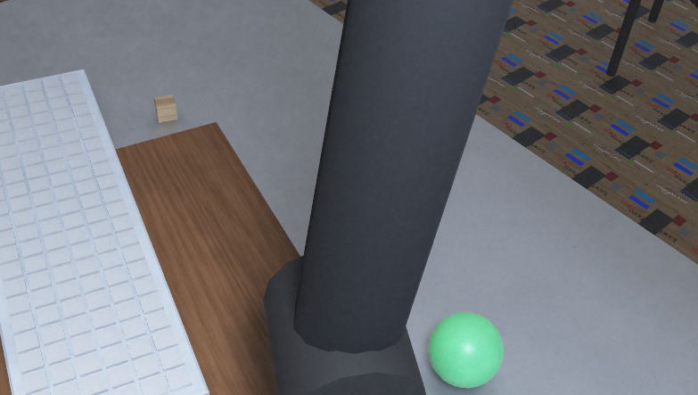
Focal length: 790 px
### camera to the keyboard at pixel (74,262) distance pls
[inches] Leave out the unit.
26.1

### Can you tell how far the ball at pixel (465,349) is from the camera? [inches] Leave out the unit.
22.6

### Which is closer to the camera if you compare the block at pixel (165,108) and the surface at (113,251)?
surface at (113,251)

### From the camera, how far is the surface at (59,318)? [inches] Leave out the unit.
24.3

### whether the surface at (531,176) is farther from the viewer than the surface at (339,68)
Yes

